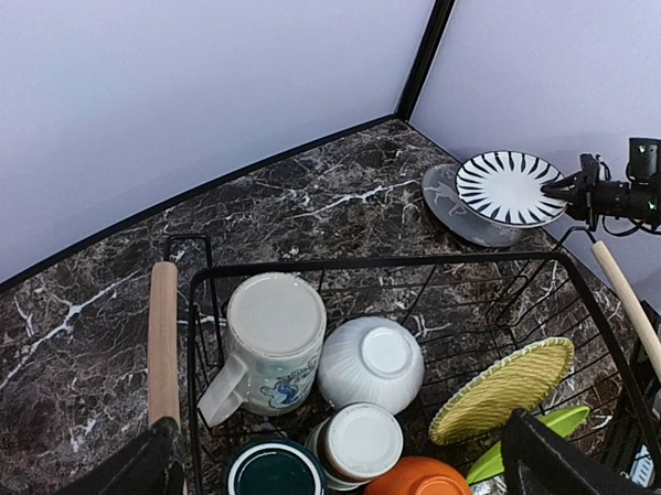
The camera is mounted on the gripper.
Q1. Holding the gripper still, which way must the patterned mug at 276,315 be shifted, left or right as the camera sees it, to end up at the gripper? Answer in JSON.
A1. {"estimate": "right"}

Q2. Where would you grab the woven yellow plate at 522,378, its right or left side, to pull it out toward the nearest side edge of the image? Answer in JSON.
A2. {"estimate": "right"}

